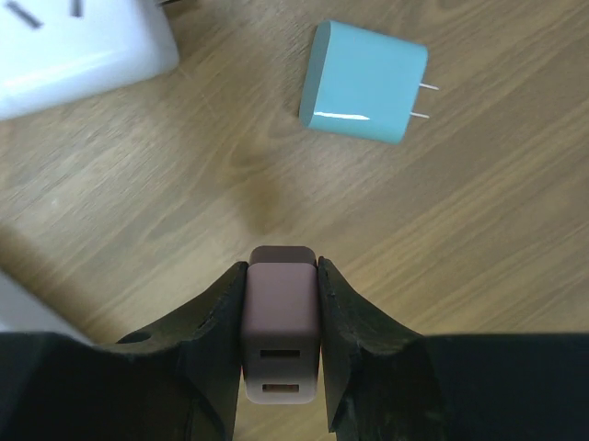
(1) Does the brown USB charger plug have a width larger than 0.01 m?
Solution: Yep
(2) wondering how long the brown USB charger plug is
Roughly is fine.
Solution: 0.05 m.
